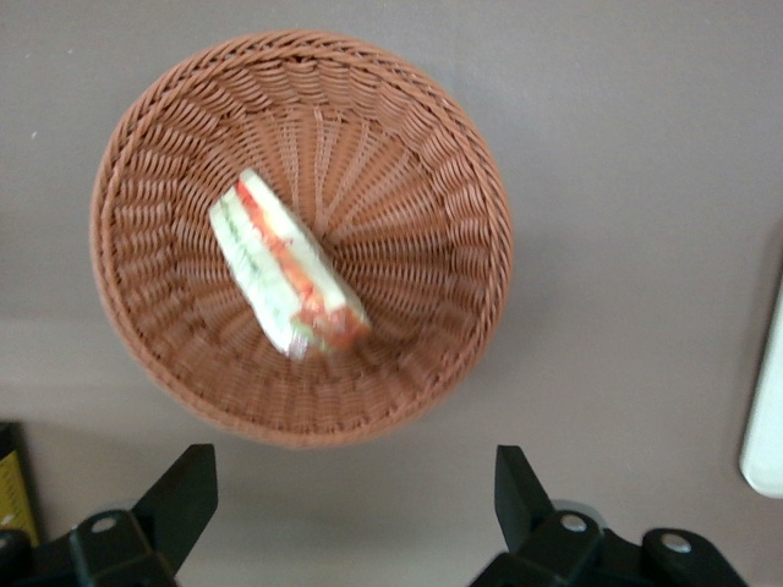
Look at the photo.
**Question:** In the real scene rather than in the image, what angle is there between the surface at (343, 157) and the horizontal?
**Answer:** Approx. 4°.

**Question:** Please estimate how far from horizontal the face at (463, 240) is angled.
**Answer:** Approx. 56°.

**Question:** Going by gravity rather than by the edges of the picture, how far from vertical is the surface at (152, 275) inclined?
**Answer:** Approx. 28°.

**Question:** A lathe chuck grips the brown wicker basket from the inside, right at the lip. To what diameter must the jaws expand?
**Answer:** Approx. 274 millimetres.

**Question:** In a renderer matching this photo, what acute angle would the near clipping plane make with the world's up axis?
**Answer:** Approx. 74°.

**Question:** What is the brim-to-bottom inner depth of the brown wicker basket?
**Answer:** Approx. 45 millimetres.

